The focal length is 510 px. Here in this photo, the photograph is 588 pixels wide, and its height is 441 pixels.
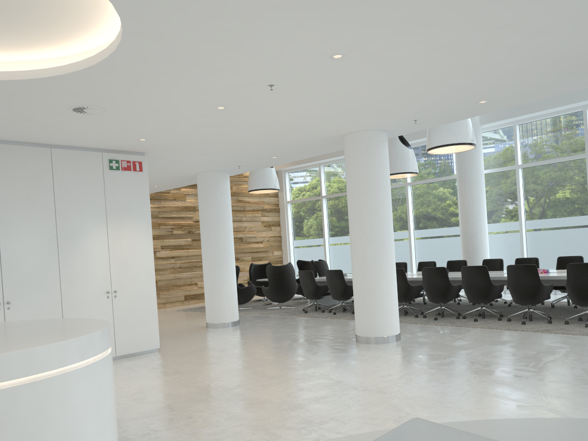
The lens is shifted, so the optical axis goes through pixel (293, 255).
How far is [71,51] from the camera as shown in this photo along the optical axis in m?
4.50

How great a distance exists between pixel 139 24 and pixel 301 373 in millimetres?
3961

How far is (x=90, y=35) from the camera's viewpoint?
422 cm

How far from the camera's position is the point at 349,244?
16.6 m

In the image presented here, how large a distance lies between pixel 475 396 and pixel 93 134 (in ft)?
17.9

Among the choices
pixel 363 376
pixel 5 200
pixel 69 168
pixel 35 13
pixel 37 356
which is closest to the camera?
pixel 37 356

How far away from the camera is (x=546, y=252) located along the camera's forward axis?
490 inches

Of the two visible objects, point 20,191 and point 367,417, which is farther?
point 20,191

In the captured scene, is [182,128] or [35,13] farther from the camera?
[182,128]

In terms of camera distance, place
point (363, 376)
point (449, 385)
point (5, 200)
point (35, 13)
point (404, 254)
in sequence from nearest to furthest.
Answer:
point (35, 13) < point (449, 385) < point (363, 376) < point (5, 200) < point (404, 254)

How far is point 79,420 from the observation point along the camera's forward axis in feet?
9.95

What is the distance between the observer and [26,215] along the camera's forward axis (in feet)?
22.0

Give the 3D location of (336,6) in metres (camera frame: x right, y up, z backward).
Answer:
(0.29, 1.73, -3.53)

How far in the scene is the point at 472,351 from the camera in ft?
21.2

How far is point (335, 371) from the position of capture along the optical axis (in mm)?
5913

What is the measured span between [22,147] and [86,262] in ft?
5.68

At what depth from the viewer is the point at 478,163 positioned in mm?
12781

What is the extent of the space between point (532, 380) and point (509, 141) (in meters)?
9.50

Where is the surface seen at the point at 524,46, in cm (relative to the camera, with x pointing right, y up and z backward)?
(205, 186, -452)

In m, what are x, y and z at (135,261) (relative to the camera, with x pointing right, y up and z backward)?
(-2.41, -0.09, -7.72)

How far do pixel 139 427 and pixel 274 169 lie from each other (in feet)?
33.3

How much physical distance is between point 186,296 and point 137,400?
10.3 m

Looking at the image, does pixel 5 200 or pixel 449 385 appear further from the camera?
pixel 5 200
